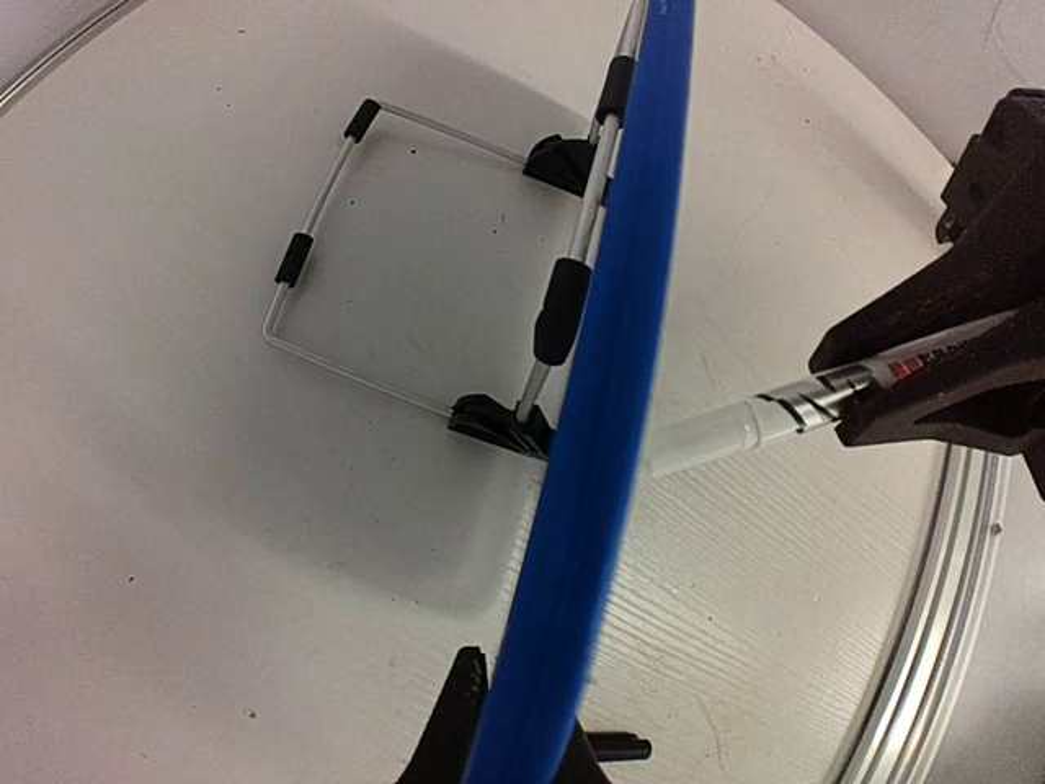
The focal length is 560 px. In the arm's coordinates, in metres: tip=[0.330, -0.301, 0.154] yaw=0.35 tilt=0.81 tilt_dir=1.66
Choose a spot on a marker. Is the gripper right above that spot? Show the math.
Marker: at (810, 404)
Where the gripper would land: (425, 604)
Gap right in the picture ≈ 0.051 m
Gap up in the picture ≈ 0.044 m
Picture right, in the arm's axes = (cos(yaw), sin(yaw)) = (cos(0.35), sin(0.35)) = (0.939, 0.343)
Picture up, in the arm's axes = (-sin(yaw), cos(yaw)) = (-0.343, 0.939)
Move = gap right · picture right + gap up · picture up = 0.051 · (0.939, 0.343) + 0.044 · (-0.343, 0.939) = (0.033, 0.059) m
Target = tip + move = (0.330, -0.301) + (0.033, 0.059) = (0.363, -0.242) m
Length of the move = √(0.033² + 0.059²) = 0.068 m
Lined up (within 0.02 m)? 0.068 ≥ 0.02, so no
